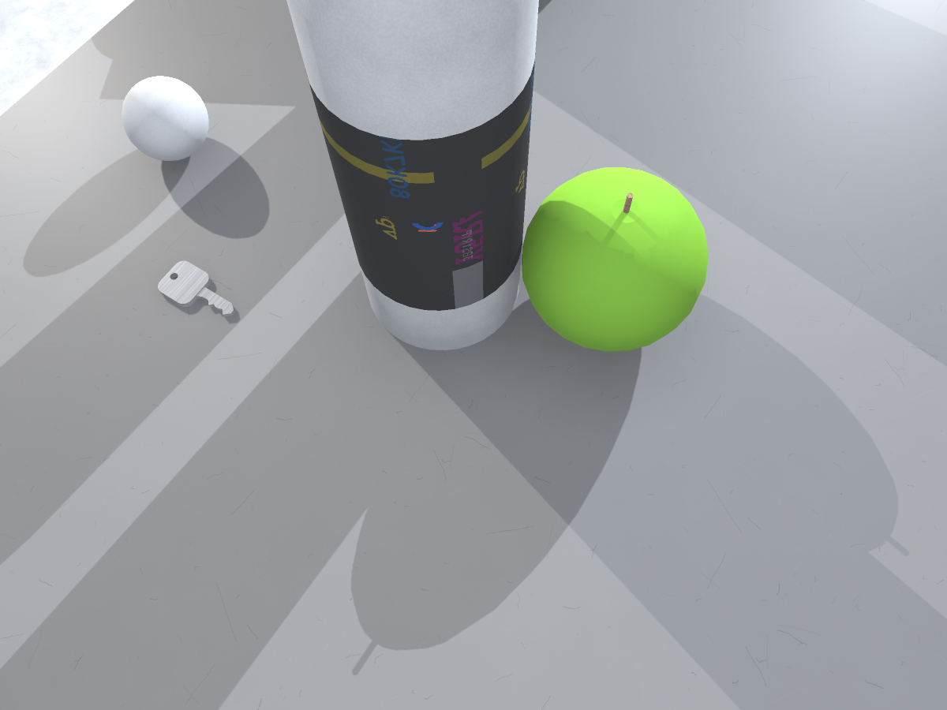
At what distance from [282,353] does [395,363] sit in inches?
2.16

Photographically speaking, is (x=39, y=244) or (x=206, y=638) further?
(x=39, y=244)

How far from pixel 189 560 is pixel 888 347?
33.4 centimetres

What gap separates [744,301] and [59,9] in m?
1.913

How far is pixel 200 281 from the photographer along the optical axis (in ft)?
1.299

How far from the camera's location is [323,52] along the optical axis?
0.226 meters

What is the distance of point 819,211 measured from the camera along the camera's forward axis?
41.2 centimetres

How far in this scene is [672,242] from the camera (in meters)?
0.321

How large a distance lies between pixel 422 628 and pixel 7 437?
21.1 centimetres

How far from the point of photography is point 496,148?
263mm

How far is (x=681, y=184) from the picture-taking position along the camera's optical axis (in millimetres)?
420

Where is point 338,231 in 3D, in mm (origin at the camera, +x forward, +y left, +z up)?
(411, 70, 64)

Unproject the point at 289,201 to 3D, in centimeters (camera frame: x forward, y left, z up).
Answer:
(42.0, 9.8, 8.1)

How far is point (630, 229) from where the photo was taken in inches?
12.57

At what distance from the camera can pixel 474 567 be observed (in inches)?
13.26

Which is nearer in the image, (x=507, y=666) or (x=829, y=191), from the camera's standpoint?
(x=507, y=666)

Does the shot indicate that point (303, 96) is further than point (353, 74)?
Yes

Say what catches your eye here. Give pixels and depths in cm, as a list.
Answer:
- key (192, 288): 39.4 cm
